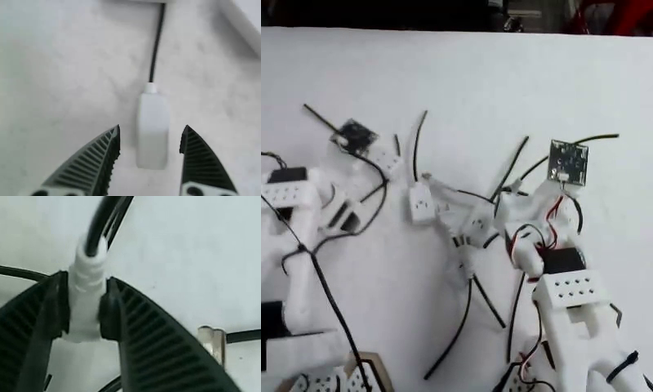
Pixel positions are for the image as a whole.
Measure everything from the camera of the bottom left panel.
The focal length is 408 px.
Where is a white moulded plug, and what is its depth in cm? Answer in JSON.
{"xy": [86, 272], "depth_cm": 12.2}
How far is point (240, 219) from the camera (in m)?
0.187
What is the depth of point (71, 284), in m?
0.130
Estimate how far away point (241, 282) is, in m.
0.177
